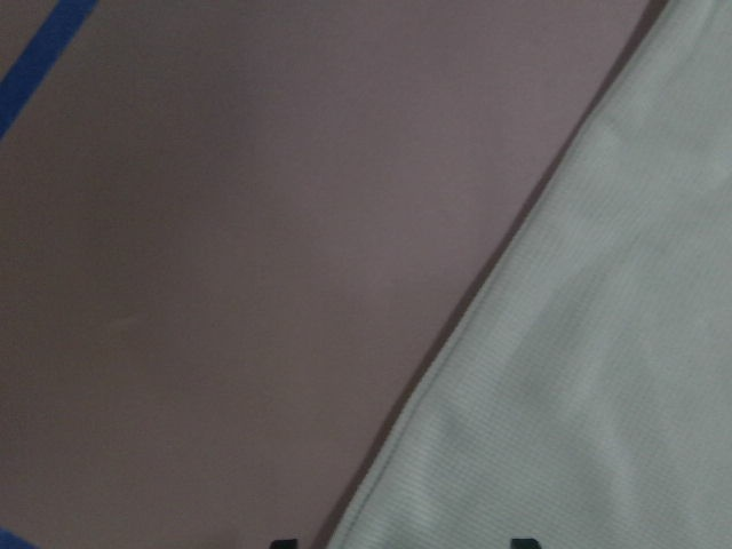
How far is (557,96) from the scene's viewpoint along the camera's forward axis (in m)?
0.183

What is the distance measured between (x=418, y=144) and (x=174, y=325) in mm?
100

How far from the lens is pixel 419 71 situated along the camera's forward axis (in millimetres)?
180

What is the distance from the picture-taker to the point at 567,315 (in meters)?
0.179

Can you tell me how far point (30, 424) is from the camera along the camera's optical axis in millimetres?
169

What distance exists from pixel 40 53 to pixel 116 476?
138 millimetres

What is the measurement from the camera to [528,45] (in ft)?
0.600

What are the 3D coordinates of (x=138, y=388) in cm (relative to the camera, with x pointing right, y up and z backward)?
(-7.3, -3.6, -17.1)

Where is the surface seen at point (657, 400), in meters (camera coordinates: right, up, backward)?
(0.098, -0.042, -0.180)

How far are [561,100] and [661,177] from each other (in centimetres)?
4.4

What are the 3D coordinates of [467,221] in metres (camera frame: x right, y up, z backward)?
(0.034, 0.019, -0.180)

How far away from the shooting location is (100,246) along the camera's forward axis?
0.561 feet

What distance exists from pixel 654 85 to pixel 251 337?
6.41 inches

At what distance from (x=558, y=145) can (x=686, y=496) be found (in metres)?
0.127

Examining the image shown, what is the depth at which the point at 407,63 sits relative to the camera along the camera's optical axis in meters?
0.179

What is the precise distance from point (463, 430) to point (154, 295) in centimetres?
10.9

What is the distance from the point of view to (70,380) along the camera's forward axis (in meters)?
0.170

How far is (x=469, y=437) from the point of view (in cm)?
17.3
